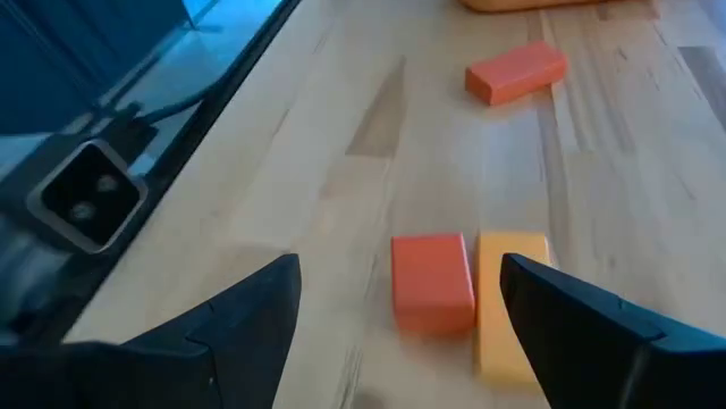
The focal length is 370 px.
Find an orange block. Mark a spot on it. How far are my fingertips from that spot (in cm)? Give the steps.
Where the fingertips would meet: at (405, 268), depth ≈ 10.9 cm
Orange block: at (435, 307), depth ≈ 13.2 cm
Forward = object depth − fingertip depth = 13.2 − 10.9 = 2.3 cm
Right of the fingertips ≈ 1.3 cm
Down from the fingertips ≈ 1.8 cm
Distance = √(forward² + right² + down²) = √(2.3² + 1.3² + 1.8²) = 3.2 cm
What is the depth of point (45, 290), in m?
0.182
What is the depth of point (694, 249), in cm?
16.5
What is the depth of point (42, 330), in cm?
17.1
